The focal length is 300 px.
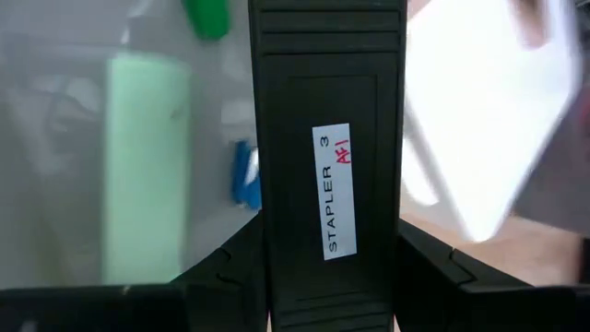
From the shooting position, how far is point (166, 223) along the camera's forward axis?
13.2cm

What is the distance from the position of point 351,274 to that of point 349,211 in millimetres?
18

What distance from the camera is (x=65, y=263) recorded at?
0.466 ft

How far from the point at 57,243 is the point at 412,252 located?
157 millimetres

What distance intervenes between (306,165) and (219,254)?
1.19 inches

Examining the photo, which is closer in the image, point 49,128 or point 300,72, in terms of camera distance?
point 300,72

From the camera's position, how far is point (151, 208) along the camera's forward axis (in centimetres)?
12.7

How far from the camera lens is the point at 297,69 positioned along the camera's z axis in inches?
2.79

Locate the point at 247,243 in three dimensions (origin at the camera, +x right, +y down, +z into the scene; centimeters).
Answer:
(-1.3, 1.9, 7.9)

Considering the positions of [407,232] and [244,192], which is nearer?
[407,232]

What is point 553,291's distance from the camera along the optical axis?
40 mm

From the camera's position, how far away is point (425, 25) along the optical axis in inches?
6.86

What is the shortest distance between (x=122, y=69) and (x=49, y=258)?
3.74 inches

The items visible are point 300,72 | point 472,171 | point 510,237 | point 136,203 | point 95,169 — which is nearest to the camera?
point 300,72

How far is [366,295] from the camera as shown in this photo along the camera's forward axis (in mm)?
84

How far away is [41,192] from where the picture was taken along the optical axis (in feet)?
0.446

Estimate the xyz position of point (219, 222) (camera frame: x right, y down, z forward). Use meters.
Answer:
(-0.047, 0.032, 0.180)

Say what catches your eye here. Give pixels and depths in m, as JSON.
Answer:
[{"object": "black stapler", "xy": [328, 166], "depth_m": 0.076}]
